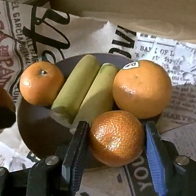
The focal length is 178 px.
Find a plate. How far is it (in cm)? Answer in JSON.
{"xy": [33, 129], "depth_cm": 20.7}
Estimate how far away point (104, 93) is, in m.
0.210
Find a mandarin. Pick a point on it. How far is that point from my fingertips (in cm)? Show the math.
Where the fingertips would meet: at (116, 132), depth ≈ 12.9 cm
Mandarin: at (116, 138), depth ≈ 10.0 cm
Ahead = object depth - fingertip depth = 10.0 - 12.9 = -2.9 cm
Right of the fingertips ≈ 0.0 cm
Down from the fingertips ≈ -0.4 cm
Total distance = √(ahead² + right² + down²) = √((-2.9)² + 0.0² + (-0.4)²) = 2.9 cm
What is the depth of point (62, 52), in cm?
30.9
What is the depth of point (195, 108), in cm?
23.5
